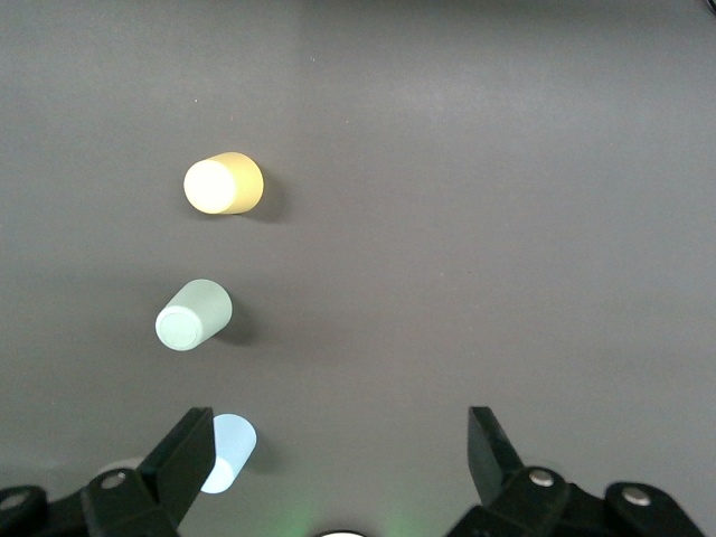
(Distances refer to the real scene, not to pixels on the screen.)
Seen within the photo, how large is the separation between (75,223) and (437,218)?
46.9 cm

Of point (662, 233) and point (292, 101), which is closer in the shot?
point (292, 101)

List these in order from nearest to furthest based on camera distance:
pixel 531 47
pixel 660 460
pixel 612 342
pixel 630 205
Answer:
pixel 531 47, pixel 630 205, pixel 612 342, pixel 660 460

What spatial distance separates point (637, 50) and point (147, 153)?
60.0 centimetres

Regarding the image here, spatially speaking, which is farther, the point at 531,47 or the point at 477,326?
the point at 477,326

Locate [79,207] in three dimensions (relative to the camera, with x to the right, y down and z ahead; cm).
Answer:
(-36.2, -8.1, 55.2)

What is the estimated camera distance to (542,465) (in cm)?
64.3

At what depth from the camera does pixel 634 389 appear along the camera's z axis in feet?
2.005

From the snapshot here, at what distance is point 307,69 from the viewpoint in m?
0.510

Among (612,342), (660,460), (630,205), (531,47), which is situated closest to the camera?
(531,47)

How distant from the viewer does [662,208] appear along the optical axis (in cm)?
54.7

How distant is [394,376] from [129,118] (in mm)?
478

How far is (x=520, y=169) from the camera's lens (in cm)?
53.6

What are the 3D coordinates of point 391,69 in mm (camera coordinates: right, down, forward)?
(35, -236, 509)

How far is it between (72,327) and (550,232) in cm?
65.8

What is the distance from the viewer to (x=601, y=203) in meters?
0.546

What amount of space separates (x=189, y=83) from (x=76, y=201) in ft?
0.698

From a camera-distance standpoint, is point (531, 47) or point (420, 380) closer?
point (531, 47)

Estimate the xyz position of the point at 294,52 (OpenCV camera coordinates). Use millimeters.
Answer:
(-78, -256, 505)

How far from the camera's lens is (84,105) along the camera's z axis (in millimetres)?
521

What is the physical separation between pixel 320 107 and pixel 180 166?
18.9cm

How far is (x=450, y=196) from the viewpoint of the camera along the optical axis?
1.789 feet

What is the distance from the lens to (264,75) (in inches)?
20.13
